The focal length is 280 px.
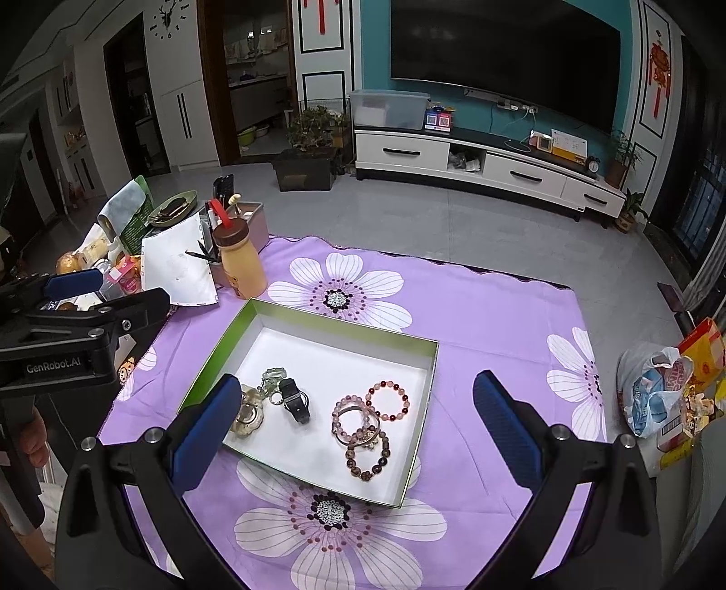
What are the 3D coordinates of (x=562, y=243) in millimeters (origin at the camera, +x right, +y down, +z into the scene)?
(1272, -326, 1388)

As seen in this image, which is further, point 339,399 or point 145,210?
point 145,210

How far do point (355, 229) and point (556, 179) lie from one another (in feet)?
4.574

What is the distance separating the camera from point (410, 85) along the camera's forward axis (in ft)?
4.923

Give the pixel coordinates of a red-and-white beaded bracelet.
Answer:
[388,400]

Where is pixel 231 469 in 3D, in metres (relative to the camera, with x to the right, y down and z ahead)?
(-0.167, 0.229, 0.285)

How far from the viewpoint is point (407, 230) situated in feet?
4.687

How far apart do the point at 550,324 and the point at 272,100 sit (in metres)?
3.849

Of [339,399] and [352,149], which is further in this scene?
[352,149]

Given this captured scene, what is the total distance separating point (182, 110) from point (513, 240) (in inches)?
119.00

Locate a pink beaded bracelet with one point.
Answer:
(352,415)

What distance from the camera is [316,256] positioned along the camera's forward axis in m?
0.575

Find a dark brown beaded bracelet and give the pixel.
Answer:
(370, 459)

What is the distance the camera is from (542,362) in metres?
0.382

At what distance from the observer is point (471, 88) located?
1359mm

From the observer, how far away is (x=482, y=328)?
1.432 feet

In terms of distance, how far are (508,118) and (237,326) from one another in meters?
2.096

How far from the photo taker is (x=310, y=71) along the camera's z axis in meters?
1.528

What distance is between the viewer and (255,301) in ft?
1.295

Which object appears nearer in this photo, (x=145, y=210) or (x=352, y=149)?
(x=145, y=210)
